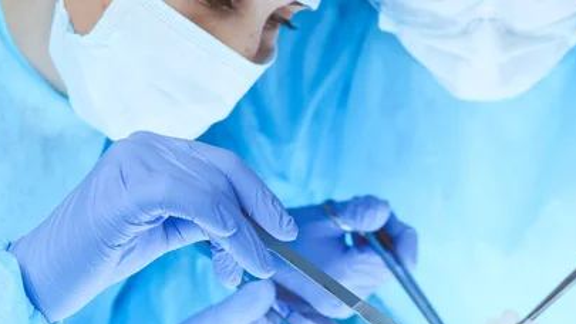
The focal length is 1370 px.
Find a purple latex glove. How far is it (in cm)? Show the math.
Position in the image: (150, 220)
Edges: (19, 260), (266, 186)
Apparent span = sqrt((266 - 19)**2 + (260 - 186)**2) = 258 px
True span ~ 14.9 cm
Distance from the camera = focal length * true span / apparent span = 1370 * 14.9 / 258 = 79.1 cm
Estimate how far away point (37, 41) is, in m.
0.91
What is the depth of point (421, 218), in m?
1.02
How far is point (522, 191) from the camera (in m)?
0.99
